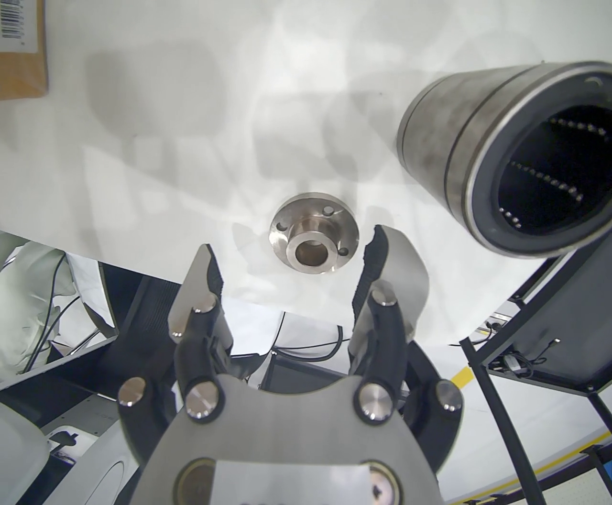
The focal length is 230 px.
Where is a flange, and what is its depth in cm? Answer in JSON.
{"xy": [312, 234], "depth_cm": 12.4}
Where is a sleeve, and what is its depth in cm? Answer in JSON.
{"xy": [478, 144], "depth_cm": 5.0}
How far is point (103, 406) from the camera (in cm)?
45.7
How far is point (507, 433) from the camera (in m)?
0.352
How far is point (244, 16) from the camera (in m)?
0.093
